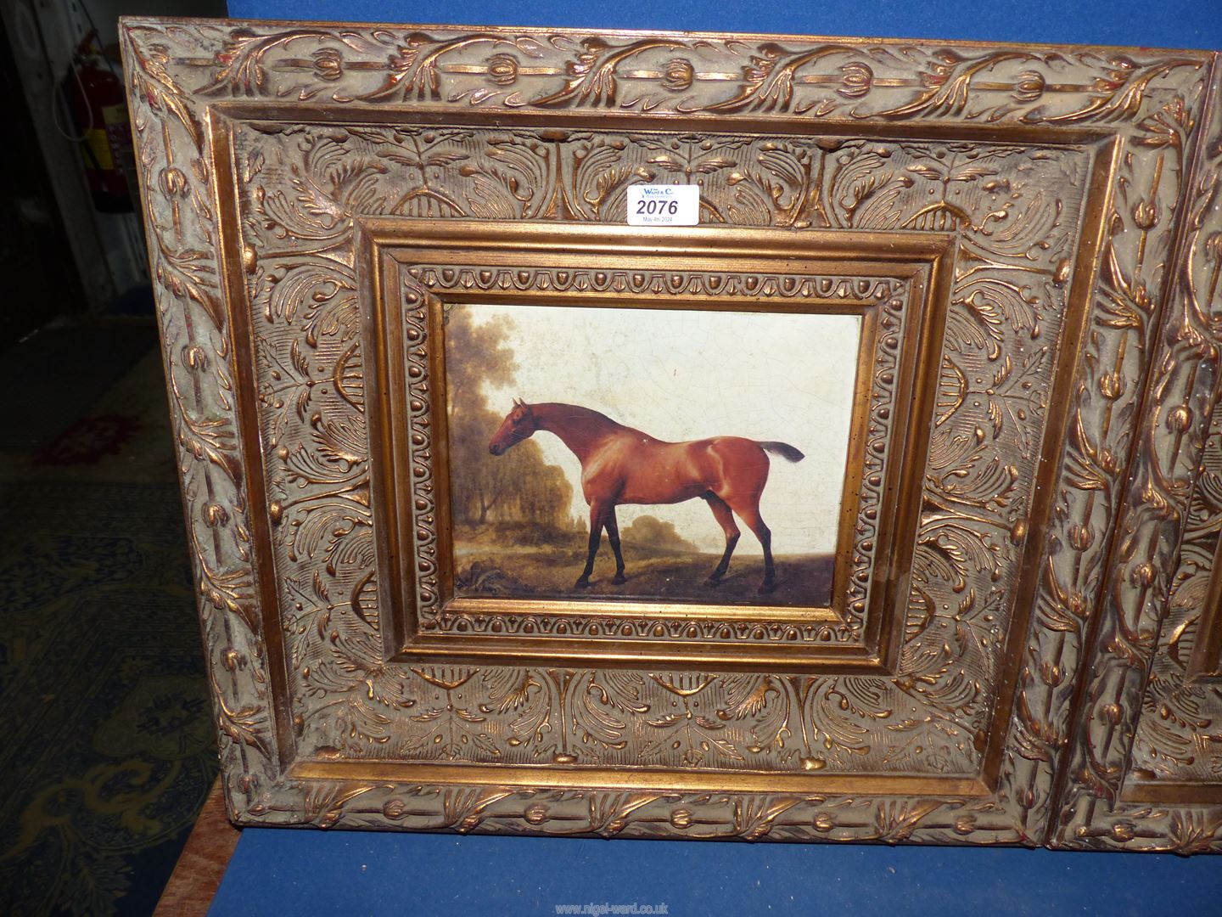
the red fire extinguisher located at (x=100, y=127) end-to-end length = 0.4 m.
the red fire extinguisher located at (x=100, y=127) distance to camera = 3.1 m.
